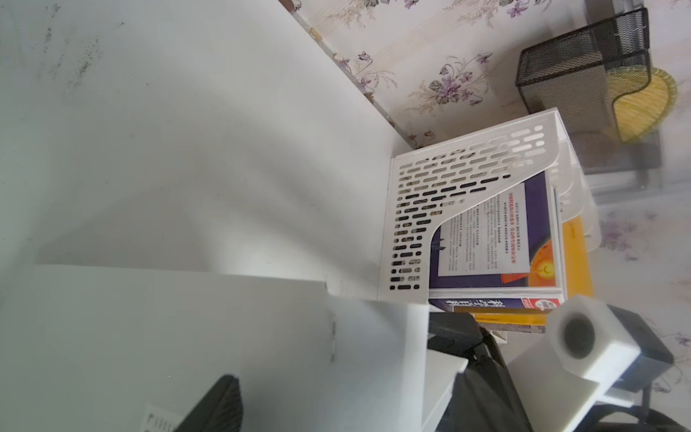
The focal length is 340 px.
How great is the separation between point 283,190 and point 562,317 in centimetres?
33.3

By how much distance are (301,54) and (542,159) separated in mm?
371

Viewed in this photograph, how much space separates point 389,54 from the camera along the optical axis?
58.1 centimetres

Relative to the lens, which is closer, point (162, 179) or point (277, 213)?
point (162, 179)

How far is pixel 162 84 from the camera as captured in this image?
0.342 metres

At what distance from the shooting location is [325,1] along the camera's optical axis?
0.509m

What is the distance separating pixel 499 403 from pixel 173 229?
32.4cm

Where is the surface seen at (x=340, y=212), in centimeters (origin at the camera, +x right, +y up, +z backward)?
(-0.7, 0.6, -51.9)

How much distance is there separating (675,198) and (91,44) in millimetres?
1024

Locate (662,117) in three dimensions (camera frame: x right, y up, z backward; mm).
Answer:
(497, 145, -522)

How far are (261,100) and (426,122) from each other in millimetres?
396

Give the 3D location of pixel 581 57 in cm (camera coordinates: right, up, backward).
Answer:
(31.2, 19.7, -43.7)

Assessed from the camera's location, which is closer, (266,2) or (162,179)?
(162,179)

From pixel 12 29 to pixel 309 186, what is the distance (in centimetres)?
31.3

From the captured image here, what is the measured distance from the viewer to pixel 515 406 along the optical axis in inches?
7.53

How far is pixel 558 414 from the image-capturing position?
0.583ft

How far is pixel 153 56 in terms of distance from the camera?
0.339 meters

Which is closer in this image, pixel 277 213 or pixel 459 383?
pixel 459 383

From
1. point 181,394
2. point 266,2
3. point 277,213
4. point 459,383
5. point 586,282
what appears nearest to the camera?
point 459,383

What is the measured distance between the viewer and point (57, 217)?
27.0cm

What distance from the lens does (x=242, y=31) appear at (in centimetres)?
42.6

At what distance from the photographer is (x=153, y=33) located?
34.2 centimetres

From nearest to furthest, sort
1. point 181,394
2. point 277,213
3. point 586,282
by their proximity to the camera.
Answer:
point 181,394, point 277,213, point 586,282
